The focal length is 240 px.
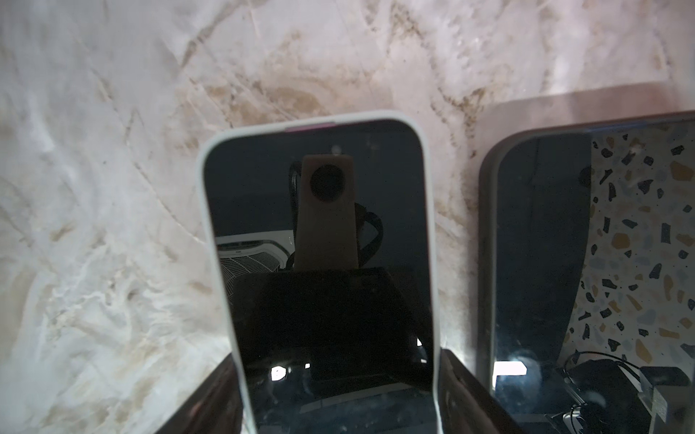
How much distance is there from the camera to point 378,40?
8.7 centimetres

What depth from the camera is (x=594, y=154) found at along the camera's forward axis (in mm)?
76

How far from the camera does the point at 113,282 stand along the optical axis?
0.362 feet

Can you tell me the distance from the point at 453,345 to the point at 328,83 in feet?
0.357

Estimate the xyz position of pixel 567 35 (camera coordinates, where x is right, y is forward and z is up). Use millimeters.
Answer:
(75, 82, 60)

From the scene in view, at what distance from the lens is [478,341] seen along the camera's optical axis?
0.099m

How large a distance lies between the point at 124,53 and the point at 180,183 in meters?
0.050

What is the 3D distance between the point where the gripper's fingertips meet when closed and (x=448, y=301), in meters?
0.049

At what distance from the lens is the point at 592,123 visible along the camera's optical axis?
3.17 inches

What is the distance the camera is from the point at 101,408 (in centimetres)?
12.2

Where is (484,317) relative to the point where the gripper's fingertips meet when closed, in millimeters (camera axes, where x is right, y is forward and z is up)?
(55, 0, 19)

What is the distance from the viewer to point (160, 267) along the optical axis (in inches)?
4.22

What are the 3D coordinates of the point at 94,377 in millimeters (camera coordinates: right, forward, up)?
(-122, 119, -68)

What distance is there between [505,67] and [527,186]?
0.040 meters

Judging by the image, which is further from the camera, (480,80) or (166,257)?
(166,257)

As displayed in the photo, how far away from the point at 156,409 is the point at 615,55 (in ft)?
0.756

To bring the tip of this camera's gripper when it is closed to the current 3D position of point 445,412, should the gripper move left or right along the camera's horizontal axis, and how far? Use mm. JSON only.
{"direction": "right", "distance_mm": 37}

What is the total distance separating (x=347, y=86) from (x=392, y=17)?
1.03 inches

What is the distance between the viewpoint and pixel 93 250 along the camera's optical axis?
0.357ft

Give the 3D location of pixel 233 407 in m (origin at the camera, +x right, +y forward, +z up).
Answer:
(-0.036, 0.081, -0.056)

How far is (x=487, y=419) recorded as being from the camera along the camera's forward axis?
0.062 meters

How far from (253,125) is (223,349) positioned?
0.092 meters

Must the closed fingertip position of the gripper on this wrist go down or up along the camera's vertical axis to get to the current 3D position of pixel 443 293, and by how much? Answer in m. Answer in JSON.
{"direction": "up", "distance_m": 0.027}
